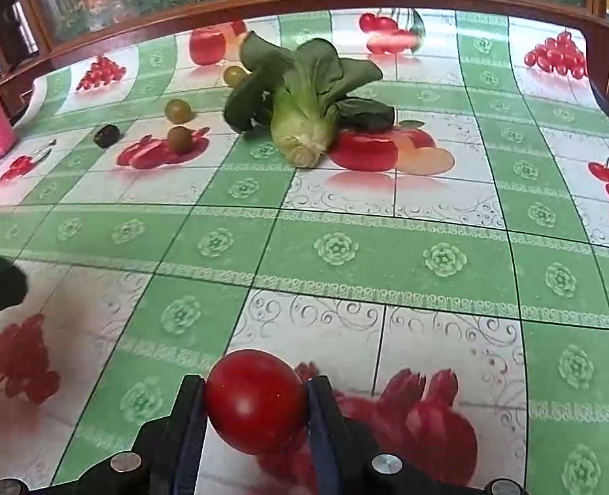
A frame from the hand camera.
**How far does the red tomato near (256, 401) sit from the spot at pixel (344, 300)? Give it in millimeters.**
Roughly 98 mm.

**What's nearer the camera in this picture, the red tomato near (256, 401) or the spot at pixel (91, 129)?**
The red tomato near (256, 401) is nearer the lens.

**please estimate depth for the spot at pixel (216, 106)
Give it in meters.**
Roughly 0.369 m from the viewpoint.

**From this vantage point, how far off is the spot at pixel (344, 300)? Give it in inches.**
Looks like 7.5 in.

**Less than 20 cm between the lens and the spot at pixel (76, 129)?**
No

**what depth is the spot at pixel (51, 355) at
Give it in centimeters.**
17.9 cm from the camera.

